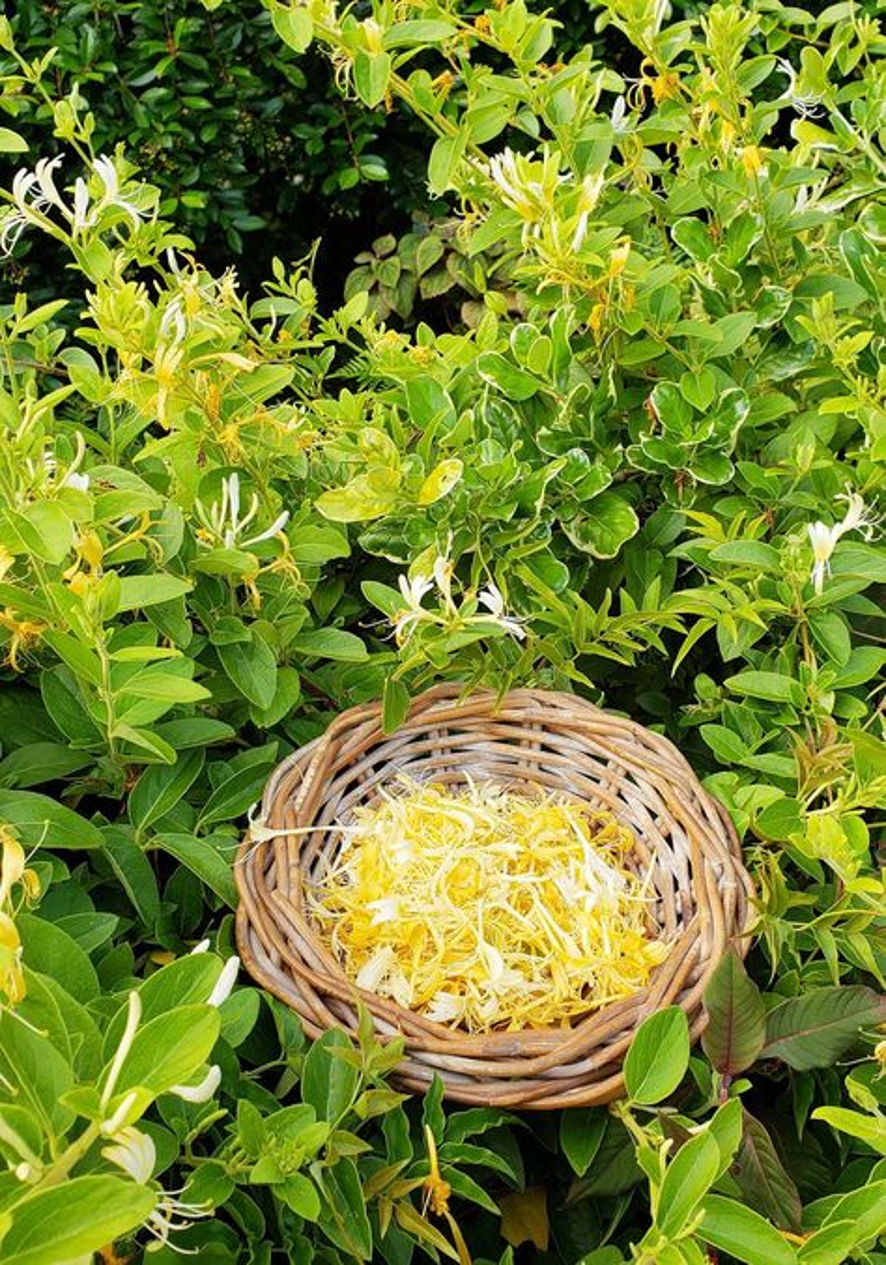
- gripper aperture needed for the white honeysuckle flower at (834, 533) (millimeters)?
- 28 mm
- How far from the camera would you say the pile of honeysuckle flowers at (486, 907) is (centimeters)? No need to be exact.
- 100 cm
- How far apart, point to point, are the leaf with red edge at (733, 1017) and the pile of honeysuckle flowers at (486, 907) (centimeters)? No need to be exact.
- 15 cm
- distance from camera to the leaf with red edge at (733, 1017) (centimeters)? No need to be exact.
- 90 cm
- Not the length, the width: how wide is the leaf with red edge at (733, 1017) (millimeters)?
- 26 mm
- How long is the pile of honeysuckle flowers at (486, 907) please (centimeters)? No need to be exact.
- 18 cm
